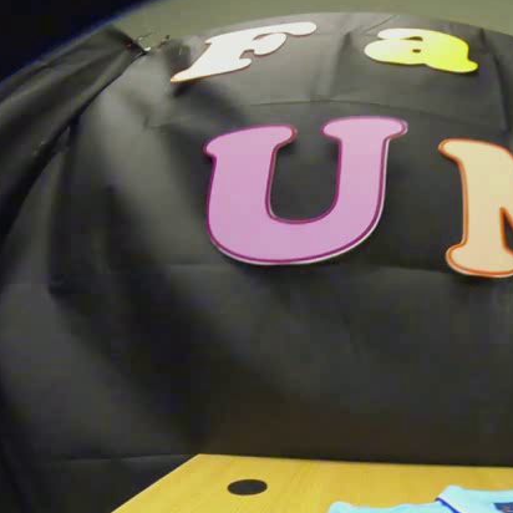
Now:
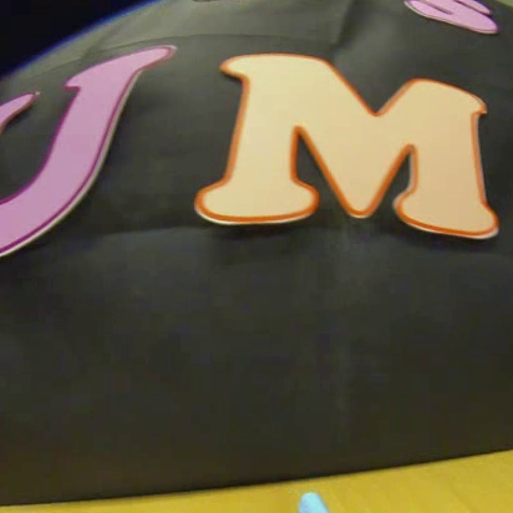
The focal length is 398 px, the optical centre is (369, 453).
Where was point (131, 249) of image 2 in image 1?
[398, 281]
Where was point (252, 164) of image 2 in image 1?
[477, 233]
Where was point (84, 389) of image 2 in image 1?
[350, 371]
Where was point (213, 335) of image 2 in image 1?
[451, 349]
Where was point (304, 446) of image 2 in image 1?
[500, 438]
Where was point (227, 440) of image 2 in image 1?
[447, 425]
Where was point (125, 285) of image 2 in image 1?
[393, 305]
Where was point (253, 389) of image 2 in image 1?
[473, 390]
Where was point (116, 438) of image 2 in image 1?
[365, 412]
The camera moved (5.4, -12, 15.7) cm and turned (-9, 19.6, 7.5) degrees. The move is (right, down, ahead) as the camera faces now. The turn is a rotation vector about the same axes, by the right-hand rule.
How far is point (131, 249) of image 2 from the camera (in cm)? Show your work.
In image 1: (398, 281)
Lens distortion: too large to triangulate
Estimated depth ≈ 26.3 cm
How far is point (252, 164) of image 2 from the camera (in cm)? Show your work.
In image 1: (477, 233)
Lens distortion: too large to triangulate
Estimated depth ≈ 25.9 cm
